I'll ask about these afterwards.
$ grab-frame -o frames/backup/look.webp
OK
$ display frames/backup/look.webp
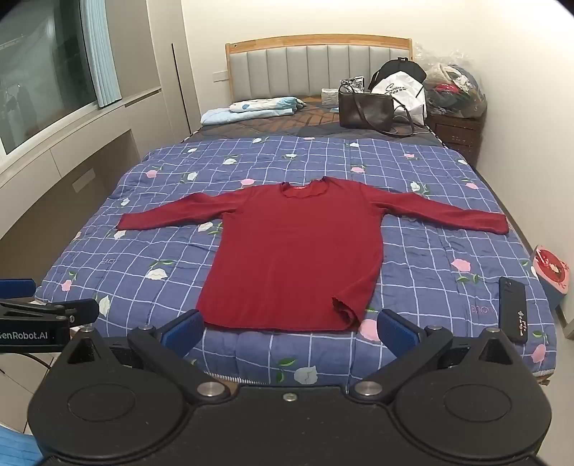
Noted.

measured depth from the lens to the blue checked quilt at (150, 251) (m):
0.67
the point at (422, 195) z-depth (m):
0.75
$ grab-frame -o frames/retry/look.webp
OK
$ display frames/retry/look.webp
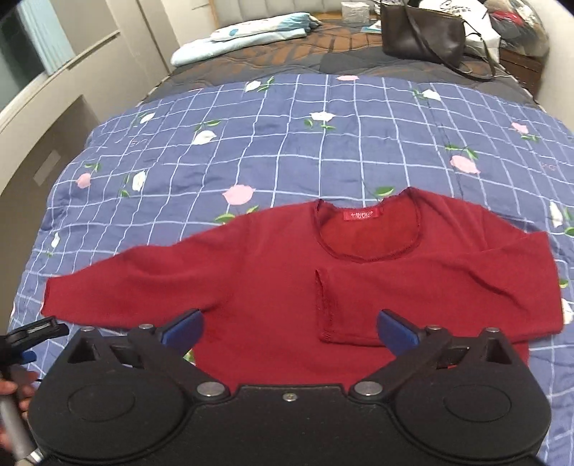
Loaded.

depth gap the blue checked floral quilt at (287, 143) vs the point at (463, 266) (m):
0.17
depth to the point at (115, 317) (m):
0.33
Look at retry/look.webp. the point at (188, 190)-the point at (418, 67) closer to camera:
point at (188, 190)
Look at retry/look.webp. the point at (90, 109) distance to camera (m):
0.96
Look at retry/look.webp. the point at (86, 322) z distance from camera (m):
0.34
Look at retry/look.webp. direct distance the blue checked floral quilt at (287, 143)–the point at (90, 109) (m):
1.26
